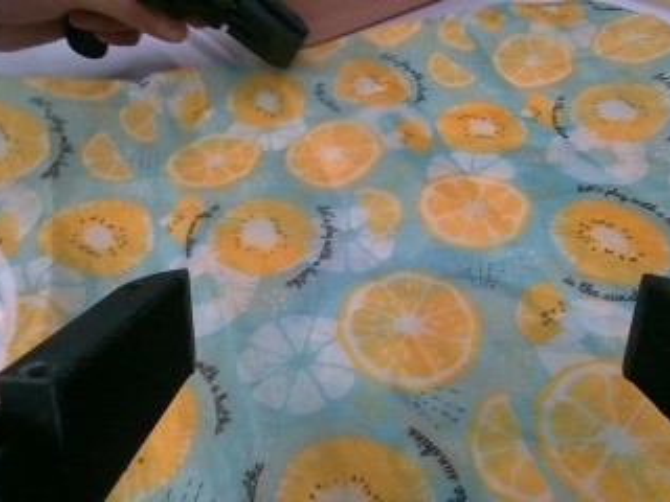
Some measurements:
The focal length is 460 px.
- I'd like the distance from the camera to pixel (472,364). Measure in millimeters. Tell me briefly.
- Pixel (472,364) is at a depth of 158 mm.
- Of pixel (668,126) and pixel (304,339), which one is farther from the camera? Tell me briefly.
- Comparing pixel (304,339) with pixel (668,126), the object at greater depth is pixel (668,126).
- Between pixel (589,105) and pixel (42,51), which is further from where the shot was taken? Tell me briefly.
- For pixel (42,51) versus pixel (589,105), the deeper object is pixel (42,51).
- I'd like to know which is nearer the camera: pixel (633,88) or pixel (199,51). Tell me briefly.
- Between pixel (633,88) and pixel (199,51), the lens is nearest to pixel (633,88).
